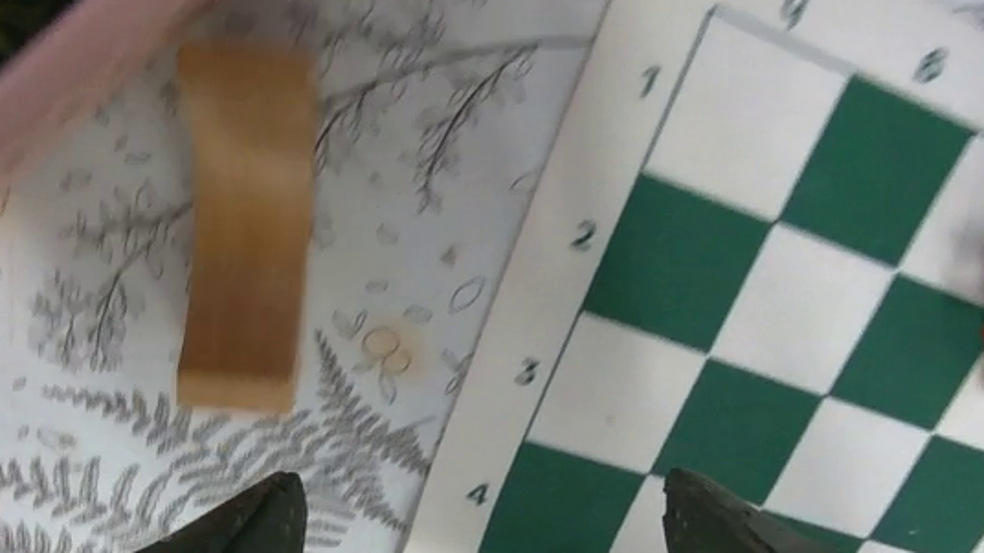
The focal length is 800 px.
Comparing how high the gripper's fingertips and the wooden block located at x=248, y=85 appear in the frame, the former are lower.
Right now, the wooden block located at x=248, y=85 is 93 mm from the gripper tips.
